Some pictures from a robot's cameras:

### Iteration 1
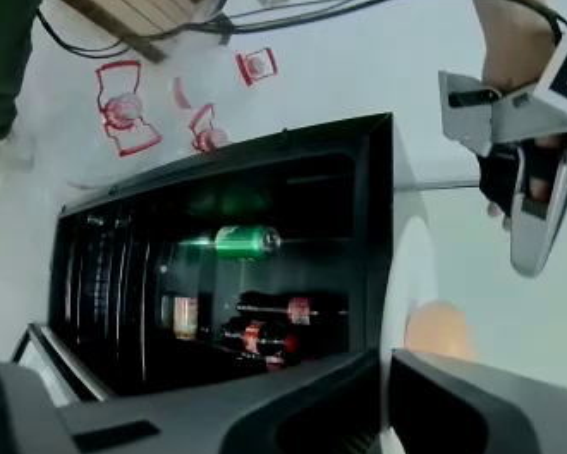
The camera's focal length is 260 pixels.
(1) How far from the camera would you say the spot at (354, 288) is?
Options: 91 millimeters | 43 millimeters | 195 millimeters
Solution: 195 millimeters
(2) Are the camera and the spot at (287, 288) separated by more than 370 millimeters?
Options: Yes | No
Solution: Yes
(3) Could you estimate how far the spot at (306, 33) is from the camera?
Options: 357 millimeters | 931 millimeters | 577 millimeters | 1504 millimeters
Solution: 931 millimeters
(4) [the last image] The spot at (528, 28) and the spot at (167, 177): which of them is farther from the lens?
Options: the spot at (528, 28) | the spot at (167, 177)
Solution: the spot at (167, 177)

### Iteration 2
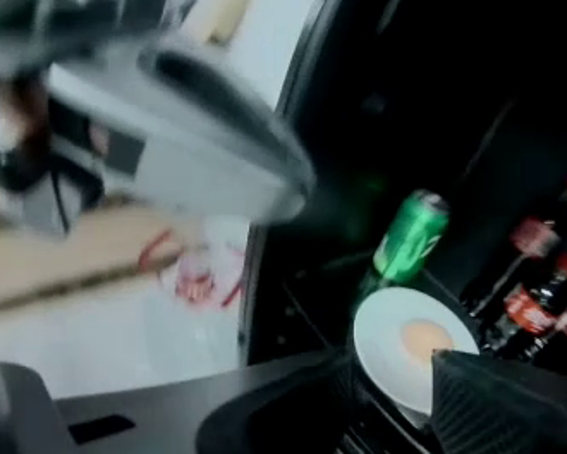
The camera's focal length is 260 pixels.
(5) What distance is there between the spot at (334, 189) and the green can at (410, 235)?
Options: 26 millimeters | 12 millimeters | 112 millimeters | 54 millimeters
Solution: 112 millimeters
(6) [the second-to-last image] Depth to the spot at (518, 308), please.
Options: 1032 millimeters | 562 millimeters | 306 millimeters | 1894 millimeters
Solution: 562 millimeters
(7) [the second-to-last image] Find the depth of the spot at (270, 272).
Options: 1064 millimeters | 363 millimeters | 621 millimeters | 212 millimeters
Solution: 621 millimeters
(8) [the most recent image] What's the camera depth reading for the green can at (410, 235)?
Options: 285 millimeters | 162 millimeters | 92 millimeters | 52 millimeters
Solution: 285 millimeters
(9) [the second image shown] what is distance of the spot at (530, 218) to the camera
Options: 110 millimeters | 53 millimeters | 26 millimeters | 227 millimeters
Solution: 227 millimeters
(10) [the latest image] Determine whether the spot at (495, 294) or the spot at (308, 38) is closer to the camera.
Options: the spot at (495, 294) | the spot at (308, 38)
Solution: the spot at (308, 38)
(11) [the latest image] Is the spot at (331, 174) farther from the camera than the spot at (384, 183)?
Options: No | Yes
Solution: No
